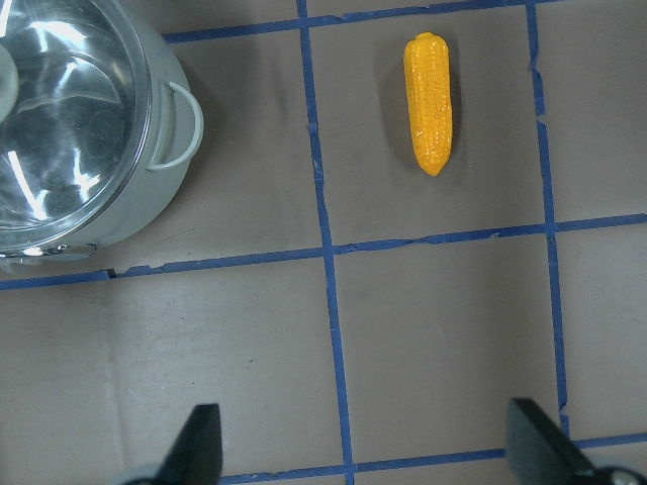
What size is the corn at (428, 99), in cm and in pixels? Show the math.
Actual size ≈ 13.8 cm
Edge pixels: (425, 32), (432, 175)
Apparent size = √((432 - 425)² + (175 - 32)²) = 143 px
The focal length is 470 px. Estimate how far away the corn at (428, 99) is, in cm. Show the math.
Depth = focal length · actual size / apparent size = 470 · 13.8 / 143 = 45.4 cm
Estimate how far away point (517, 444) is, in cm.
13.8
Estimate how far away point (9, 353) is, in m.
0.502
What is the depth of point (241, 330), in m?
0.501
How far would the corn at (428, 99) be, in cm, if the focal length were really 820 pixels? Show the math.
Depth = focal length · actual size / apparent size = 820 · 13.8 / 143 = 79.1 cm
